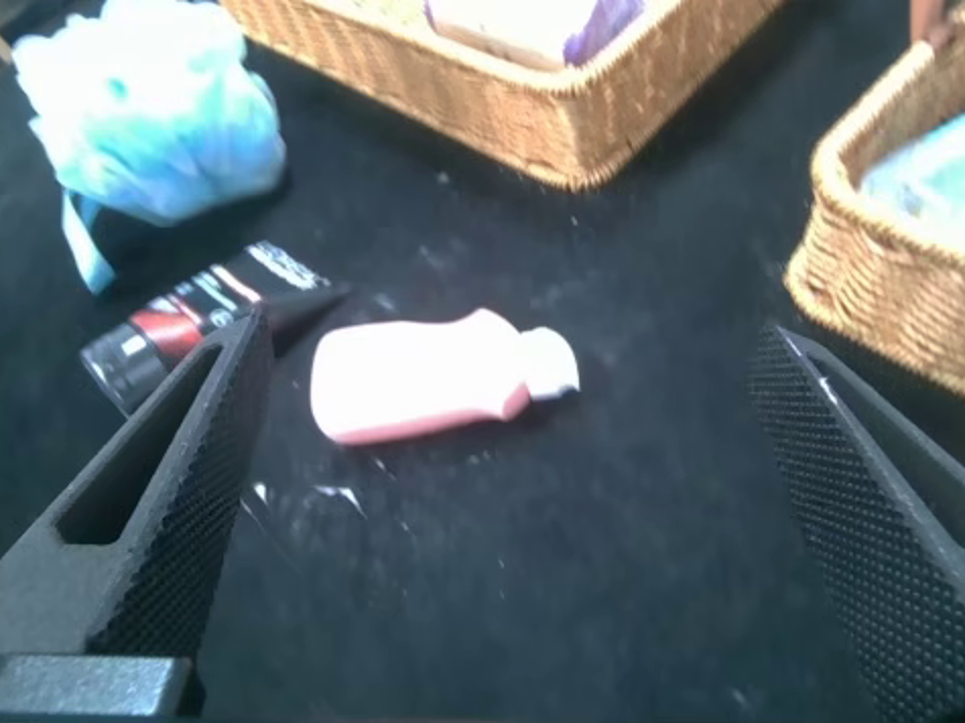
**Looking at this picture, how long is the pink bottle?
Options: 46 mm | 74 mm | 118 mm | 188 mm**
118 mm

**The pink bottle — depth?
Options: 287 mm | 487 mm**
287 mm

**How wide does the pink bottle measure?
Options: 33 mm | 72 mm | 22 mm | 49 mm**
49 mm

